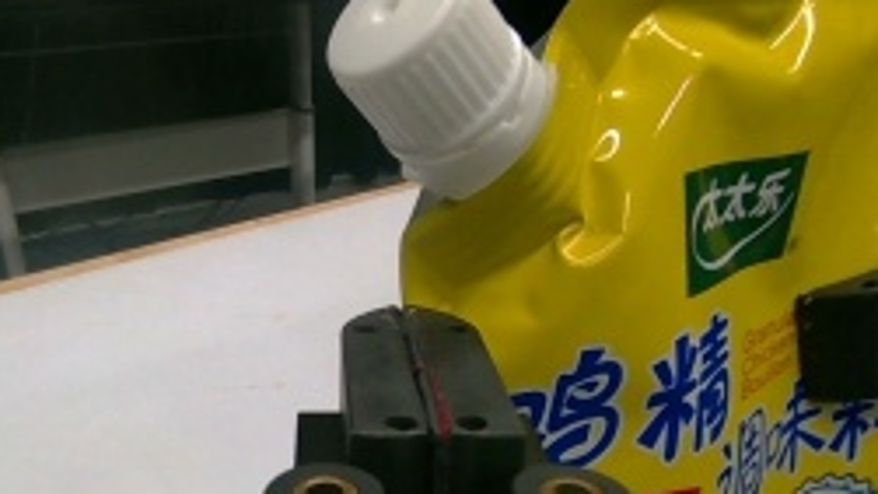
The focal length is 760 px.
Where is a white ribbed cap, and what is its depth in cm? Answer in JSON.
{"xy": [439, 75], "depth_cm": 9.5}
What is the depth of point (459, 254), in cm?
11.7
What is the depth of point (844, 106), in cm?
12.1
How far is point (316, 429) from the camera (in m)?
0.094
